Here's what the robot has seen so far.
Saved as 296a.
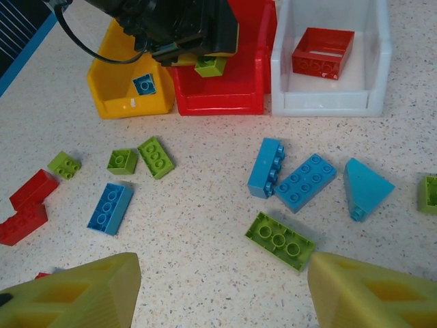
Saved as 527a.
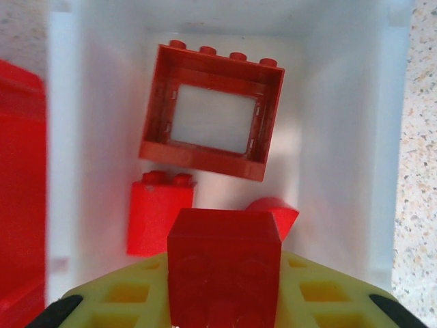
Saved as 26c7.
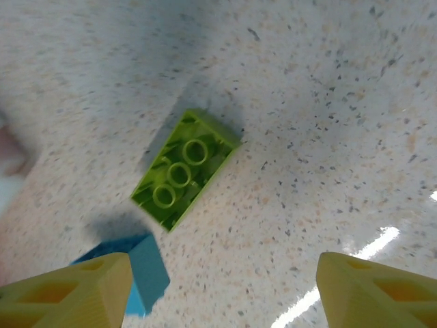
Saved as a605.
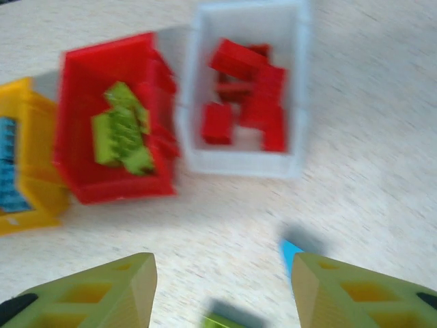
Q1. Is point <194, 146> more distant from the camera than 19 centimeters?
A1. yes

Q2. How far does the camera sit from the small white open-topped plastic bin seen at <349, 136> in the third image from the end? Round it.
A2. about 10 centimeters

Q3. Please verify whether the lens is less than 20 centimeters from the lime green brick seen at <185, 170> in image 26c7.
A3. yes

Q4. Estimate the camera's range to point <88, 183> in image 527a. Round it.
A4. about 10 centimeters

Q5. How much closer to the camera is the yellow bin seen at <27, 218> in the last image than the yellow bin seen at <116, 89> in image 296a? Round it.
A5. 13 centimeters

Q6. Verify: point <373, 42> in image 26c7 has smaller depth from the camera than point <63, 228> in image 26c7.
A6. yes

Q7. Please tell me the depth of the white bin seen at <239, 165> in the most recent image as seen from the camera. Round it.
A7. about 28 centimeters

